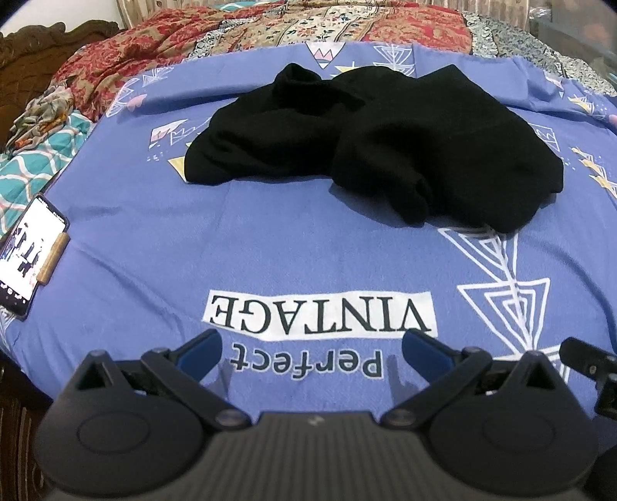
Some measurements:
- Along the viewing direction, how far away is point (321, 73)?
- 456 millimetres
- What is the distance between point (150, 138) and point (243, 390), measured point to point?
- 468 millimetres
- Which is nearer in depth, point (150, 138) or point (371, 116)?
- point (371, 116)
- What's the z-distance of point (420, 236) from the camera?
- 230 millimetres
